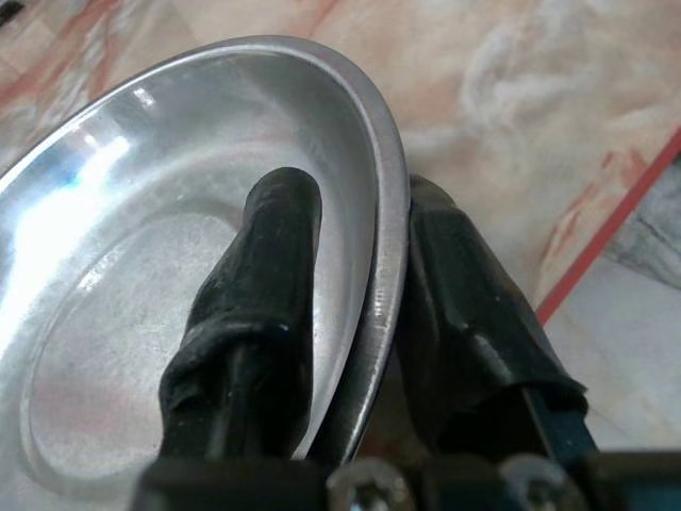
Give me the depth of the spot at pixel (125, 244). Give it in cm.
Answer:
17.0 cm
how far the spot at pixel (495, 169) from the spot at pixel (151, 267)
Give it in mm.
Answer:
122 mm
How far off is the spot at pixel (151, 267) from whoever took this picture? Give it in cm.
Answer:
15.7 cm
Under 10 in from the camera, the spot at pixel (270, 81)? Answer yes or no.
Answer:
yes
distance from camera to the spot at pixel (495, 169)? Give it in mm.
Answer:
124 mm
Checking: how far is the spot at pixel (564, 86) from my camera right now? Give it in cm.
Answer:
12.9 cm
